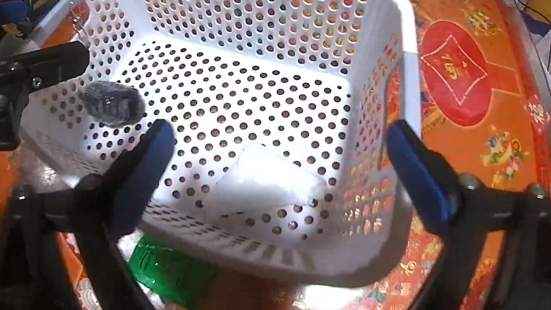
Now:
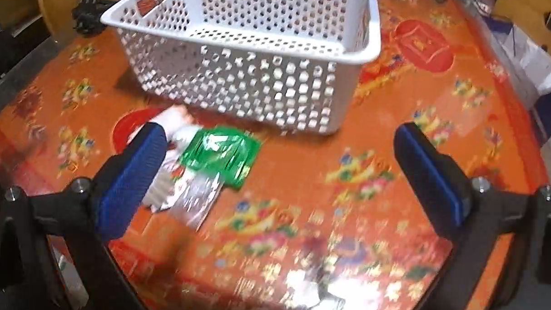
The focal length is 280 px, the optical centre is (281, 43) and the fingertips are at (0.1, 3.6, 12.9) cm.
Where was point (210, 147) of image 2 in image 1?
[155, 262]
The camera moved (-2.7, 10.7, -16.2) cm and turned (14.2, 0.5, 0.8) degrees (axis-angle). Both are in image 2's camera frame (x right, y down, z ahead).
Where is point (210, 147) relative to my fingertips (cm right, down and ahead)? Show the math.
In image 1: (155, 262)
Lens distortion: too large to triangulate
Estimated depth ≈ 27.4 cm
Right of the camera ≈ -7.5 cm
Down from the camera ≈ 11.0 cm
Offset = (right, down, depth) − fingertips = (-7.5, 11.0, 27.4) − (0.1, 3.6, 12.9) = (-7.6, 7.4, 14.5) cm
Is that point where the fingertips would close? no
